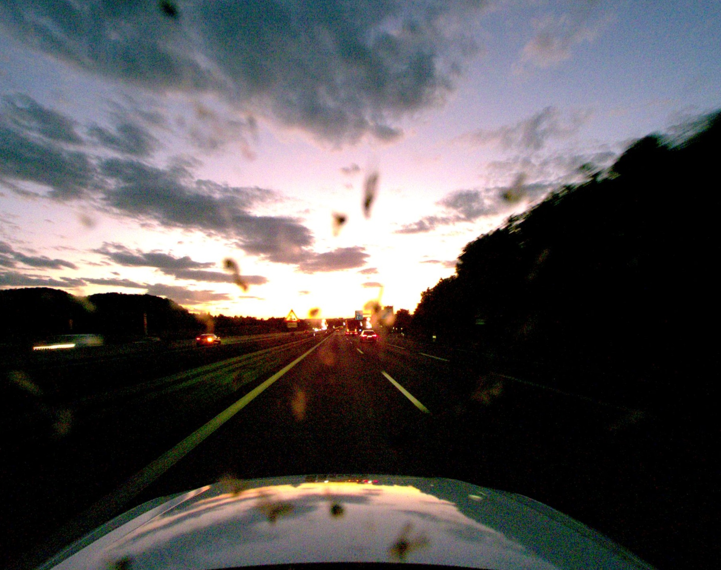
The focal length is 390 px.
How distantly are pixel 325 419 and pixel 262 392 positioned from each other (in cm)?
340

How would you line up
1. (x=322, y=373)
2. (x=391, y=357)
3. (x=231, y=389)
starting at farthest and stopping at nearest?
(x=391, y=357) > (x=322, y=373) > (x=231, y=389)

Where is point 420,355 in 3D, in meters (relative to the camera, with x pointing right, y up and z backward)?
(3.37, -3.90, -21.77)

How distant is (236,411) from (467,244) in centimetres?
5881

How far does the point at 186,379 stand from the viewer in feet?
24.9

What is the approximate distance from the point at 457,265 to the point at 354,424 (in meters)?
57.9

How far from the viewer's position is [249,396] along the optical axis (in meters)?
8.54

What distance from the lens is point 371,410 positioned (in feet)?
23.3

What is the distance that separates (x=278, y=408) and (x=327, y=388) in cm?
269

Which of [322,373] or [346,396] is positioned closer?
[346,396]

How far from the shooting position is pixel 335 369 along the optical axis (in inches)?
568

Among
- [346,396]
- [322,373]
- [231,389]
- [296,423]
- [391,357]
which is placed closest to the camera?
[296,423]

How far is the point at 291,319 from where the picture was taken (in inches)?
1173

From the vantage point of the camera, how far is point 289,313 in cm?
2981

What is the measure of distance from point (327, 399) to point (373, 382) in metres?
2.95

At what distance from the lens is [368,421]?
20.2ft

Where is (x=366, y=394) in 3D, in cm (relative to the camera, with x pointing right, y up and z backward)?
(14, -249, -879)

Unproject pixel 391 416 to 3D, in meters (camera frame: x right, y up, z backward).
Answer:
(0.54, -2.22, -6.57)

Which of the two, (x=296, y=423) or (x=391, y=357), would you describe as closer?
(x=296, y=423)

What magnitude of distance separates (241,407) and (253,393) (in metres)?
1.78

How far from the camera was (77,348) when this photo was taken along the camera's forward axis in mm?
29773

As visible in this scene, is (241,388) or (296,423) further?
(241,388)

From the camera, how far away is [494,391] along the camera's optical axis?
9203mm
